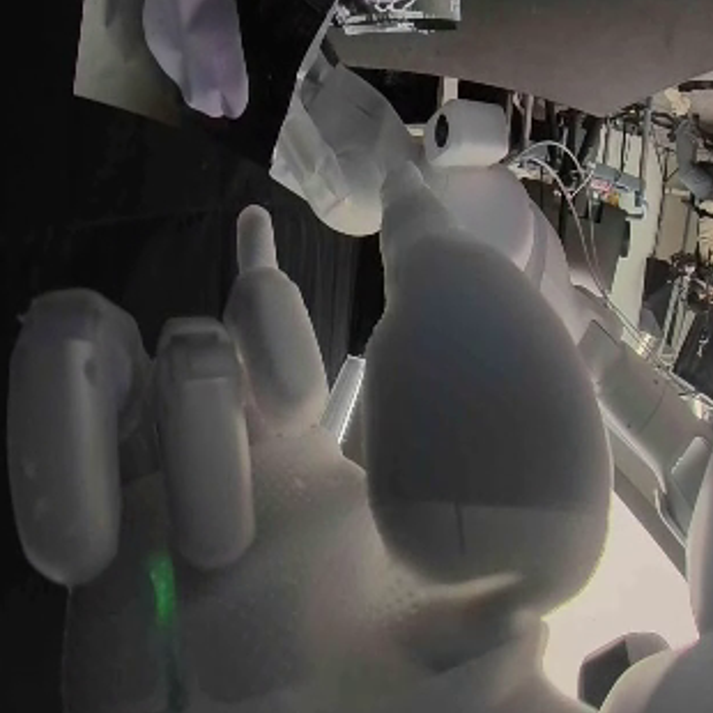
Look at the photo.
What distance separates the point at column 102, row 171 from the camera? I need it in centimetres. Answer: 37.5 centimetres.
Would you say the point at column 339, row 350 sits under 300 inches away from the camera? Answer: Yep.
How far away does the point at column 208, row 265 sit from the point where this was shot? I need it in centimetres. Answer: 77.0 centimetres.
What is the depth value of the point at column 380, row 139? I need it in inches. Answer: 8.5 inches.
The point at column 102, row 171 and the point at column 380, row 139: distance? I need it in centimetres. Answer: 49.8 centimetres.
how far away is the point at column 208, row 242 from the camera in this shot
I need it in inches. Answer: 29.2 inches.
